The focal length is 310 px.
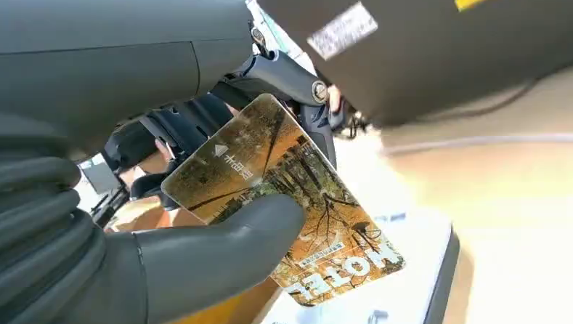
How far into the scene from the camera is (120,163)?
0.948 meters

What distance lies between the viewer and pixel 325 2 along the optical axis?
287 millimetres

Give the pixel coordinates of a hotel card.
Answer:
(300, 175)

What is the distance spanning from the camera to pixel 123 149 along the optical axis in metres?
0.905

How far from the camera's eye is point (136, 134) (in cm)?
91.7

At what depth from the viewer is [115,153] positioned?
3.057ft

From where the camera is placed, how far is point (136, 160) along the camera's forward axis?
3.025 feet
